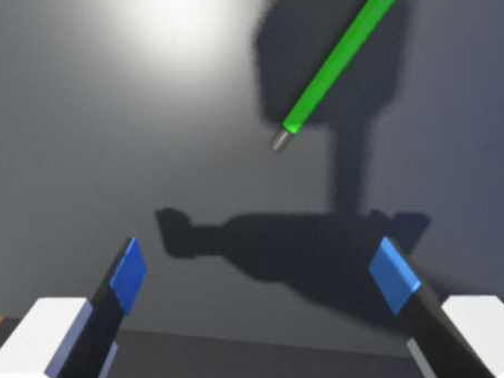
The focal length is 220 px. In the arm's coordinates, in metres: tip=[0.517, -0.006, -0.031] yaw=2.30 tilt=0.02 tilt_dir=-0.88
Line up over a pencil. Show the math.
Pencil: at (340, 56)
Going straight down, the gripper lands at: (256, 213)
Gap right in the image ≈ 0.026 m
Gap up in the image ≈ 0.077 m
Image right, in the arm's axes = (cos(yaw), sin(yaw)) = (cos(2.30), sin(2.30)) = (-0.666, 0.746)
Image up, in the arm's axes = (-sin(yaw), cos(yaw)) = (-0.746, -0.666)
Move = gap right · image right + gap up · image up = 0.026 · (-0.666, 0.746) + 0.077 · (-0.746, -0.666) = (-0.075, -0.032) m
New position = tip + move = (0.517, -0.006) + (-0.075, -0.032) = (0.442, -0.038) m
Length of the move = √((-0.075)² + (-0.032)²) = 0.082 m
Lined up before the move (within 0.02 m)? 0.082 ≥ 0.02, so no
